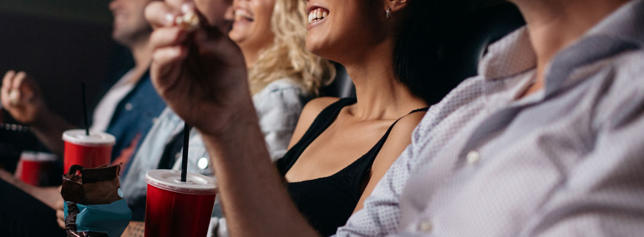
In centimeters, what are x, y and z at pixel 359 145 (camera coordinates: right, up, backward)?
(7, -5, -132)

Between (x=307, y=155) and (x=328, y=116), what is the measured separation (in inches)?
4.8

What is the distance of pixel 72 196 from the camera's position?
1.02m

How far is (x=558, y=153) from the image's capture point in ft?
2.29

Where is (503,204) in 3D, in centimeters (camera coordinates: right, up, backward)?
(19, -9, -71)

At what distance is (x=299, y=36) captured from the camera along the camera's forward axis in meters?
1.93

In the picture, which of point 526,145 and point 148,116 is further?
point 148,116

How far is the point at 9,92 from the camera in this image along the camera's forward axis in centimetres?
228

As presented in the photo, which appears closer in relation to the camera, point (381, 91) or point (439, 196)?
point (439, 196)

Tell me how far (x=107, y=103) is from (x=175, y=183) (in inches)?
77.7

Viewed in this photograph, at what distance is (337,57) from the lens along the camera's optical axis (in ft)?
4.68

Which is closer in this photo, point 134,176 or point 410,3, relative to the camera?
point 410,3

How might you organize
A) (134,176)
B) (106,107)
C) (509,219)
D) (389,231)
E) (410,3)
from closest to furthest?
(509,219), (389,231), (410,3), (134,176), (106,107)

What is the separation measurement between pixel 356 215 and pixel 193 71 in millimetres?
385

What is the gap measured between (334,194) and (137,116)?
1.41 m

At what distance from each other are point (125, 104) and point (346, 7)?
4.78 feet

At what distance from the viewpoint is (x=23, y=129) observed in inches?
85.0

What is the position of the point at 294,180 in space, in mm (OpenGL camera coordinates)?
(-64, -136, -1417)

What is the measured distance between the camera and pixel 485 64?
0.92m

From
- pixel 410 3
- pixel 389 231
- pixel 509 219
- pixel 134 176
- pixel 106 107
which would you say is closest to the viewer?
pixel 509 219

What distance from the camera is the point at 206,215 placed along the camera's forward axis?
104 centimetres

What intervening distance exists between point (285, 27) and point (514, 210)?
1357mm

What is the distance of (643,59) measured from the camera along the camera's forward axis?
0.69 m
